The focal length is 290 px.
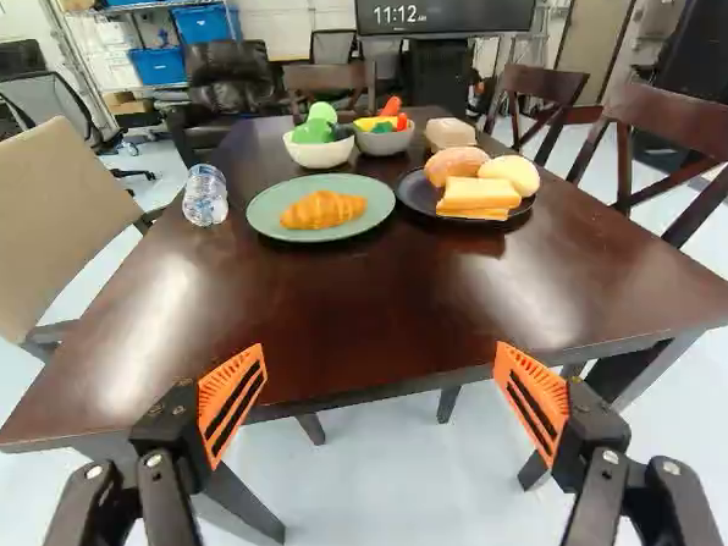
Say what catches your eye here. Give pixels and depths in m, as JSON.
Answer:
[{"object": "dark table", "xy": [345, 319], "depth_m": 0.325}, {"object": "bottle", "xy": [205, 196], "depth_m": 0.490}]

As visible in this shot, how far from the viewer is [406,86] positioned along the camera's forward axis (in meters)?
3.383

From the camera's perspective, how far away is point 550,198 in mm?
524

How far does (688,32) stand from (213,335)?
3923mm

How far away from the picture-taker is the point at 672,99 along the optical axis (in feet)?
1.899

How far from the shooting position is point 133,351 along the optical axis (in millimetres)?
305

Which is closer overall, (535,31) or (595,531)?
(595,531)

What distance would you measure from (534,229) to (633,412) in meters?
0.912

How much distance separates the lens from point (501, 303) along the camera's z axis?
32.9 cm

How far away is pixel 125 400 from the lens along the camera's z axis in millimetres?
263

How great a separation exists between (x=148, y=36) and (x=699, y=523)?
4861 mm

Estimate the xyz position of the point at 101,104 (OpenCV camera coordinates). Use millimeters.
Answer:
(-2720, -1754, 3146)

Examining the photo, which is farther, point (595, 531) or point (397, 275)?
point (397, 275)

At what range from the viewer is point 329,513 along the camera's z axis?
75.5 centimetres

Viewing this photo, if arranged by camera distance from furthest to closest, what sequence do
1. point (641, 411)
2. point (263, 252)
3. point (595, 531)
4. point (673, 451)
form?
point (641, 411)
point (673, 451)
point (263, 252)
point (595, 531)

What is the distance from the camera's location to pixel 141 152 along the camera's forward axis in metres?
3.506

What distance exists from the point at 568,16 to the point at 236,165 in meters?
5.079

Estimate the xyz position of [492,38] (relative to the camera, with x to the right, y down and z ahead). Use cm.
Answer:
(160.1, -290.7, 356.6)
